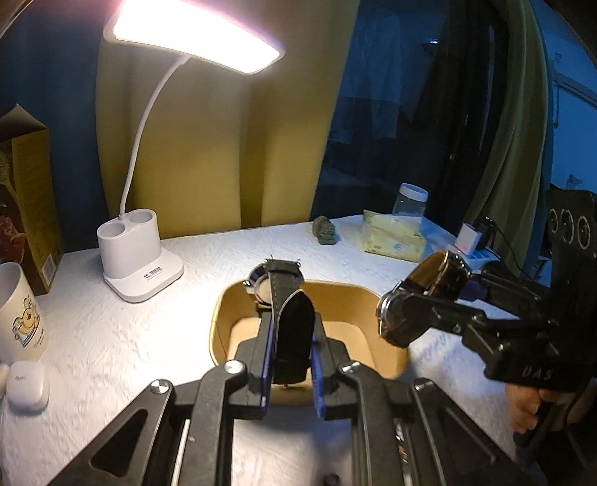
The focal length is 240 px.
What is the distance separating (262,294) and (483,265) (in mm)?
549

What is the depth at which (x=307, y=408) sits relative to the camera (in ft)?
0.577

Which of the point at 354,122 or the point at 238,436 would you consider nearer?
the point at 238,436

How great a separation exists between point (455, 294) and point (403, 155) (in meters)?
1.235

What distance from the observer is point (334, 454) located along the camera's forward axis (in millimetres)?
139

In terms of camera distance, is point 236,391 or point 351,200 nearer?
point 236,391

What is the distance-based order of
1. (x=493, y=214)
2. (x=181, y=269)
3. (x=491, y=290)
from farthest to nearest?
1. (x=493, y=214)
2. (x=181, y=269)
3. (x=491, y=290)

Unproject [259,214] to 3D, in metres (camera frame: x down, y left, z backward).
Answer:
(-0.055, 0.074, -0.461)

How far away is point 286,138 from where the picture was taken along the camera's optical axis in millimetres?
375

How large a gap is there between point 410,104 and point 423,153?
308 millimetres

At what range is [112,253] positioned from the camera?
23.0 cm

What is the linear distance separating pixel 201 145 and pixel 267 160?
11.9 centimetres

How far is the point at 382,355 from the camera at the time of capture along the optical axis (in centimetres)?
21.2

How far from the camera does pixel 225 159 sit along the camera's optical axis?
1.162 ft

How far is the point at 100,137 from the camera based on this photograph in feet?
0.830

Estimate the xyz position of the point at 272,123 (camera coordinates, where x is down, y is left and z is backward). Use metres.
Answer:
(-0.194, 0.040, -0.357)

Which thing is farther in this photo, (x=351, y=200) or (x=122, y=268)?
(x=351, y=200)

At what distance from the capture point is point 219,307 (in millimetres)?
193

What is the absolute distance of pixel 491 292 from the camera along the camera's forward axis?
0.140m

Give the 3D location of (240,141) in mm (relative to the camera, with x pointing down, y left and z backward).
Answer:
(-163, 91, -358)

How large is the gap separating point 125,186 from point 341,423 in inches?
13.42

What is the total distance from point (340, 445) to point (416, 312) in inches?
5.11

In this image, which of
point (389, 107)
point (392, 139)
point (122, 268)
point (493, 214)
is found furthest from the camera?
point (392, 139)
